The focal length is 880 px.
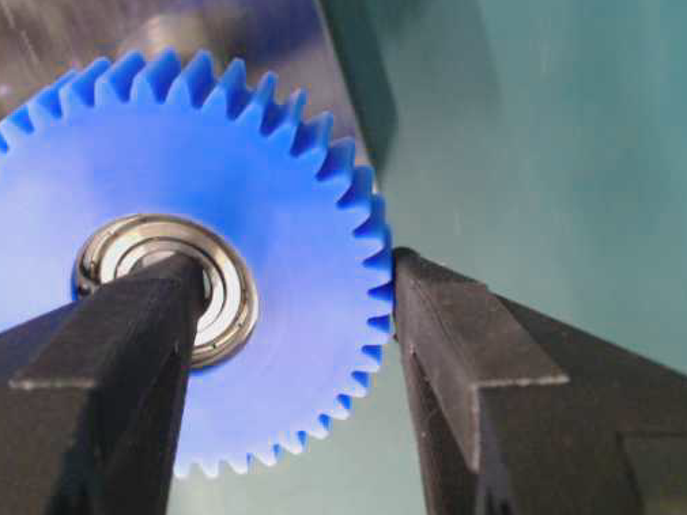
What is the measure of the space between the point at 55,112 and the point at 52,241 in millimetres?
23

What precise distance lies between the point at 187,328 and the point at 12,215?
0.131 ft

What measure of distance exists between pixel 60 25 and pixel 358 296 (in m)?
0.123

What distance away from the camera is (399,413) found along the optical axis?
0.291 metres

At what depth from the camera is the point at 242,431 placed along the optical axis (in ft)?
0.559

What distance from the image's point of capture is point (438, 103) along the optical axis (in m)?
0.249

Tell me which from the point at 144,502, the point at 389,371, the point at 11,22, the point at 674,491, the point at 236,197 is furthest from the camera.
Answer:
the point at 389,371

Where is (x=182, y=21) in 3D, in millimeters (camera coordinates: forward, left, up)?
(230, 42, 62)

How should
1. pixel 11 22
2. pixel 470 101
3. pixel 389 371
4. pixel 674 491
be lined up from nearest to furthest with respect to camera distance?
pixel 674 491 < pixel 11 22 < pixel 470 101 < pixel 389 371

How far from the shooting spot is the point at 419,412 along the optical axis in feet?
0.445

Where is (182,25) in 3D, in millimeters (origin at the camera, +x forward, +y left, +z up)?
(230, 42, 61)

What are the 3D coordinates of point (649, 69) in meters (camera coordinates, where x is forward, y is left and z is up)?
(0.244, -0.083, 0.051)

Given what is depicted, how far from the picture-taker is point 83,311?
114 mm

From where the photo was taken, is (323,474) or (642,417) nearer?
(642,417)

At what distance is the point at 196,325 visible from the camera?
0.475 feet

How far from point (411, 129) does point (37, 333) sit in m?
0.164

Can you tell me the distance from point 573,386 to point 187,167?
0.079m

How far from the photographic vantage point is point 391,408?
0.291 metres

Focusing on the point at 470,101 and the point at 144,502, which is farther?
the point at 470,101

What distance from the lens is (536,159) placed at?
255 millimetres

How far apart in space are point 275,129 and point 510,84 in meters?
0.122

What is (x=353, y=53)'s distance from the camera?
0.798ft

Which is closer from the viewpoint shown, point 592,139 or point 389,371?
point 592,139
